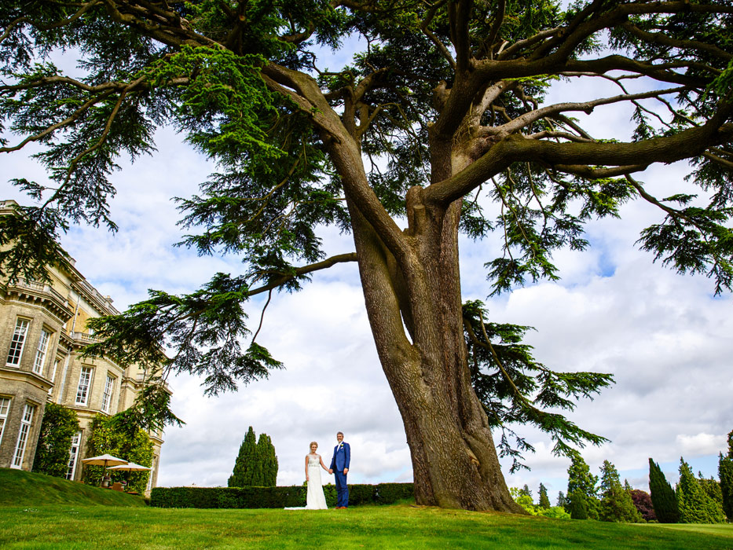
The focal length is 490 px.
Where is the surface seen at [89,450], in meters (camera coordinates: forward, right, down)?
(27.14, -15.20, 9.66)

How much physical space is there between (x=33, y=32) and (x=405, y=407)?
7.74 meters

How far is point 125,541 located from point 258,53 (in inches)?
283

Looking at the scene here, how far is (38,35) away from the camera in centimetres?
731

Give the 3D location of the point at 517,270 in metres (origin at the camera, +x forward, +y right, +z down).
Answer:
(10.00, 3.07, -0.09)

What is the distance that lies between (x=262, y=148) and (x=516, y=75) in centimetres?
374

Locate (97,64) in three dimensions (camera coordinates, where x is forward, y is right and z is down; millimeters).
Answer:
(9311, -5068, -3982)

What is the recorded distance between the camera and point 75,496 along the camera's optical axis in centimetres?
1304

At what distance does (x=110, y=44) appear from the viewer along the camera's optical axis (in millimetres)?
8903

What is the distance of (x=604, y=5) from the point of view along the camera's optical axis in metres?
6.59

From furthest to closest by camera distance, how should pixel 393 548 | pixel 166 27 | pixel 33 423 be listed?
pixel 33 423
pixel 166 27
pixel 393 548

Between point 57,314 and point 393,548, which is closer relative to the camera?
point 393,548

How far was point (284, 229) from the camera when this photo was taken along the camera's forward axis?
30.4ft

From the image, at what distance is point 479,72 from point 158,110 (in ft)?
19.3

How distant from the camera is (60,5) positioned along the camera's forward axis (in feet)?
20.4

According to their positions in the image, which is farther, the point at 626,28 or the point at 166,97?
the point at 166,97

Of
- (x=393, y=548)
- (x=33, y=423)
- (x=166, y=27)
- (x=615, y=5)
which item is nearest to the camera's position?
(x=393, y=548)

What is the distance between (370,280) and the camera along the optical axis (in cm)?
841

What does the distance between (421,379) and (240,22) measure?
5917mm

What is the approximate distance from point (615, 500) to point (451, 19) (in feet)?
75.7

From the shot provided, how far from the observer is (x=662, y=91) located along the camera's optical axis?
27.7ft

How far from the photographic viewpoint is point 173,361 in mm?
9127

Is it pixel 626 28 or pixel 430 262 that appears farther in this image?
pixel 430 262
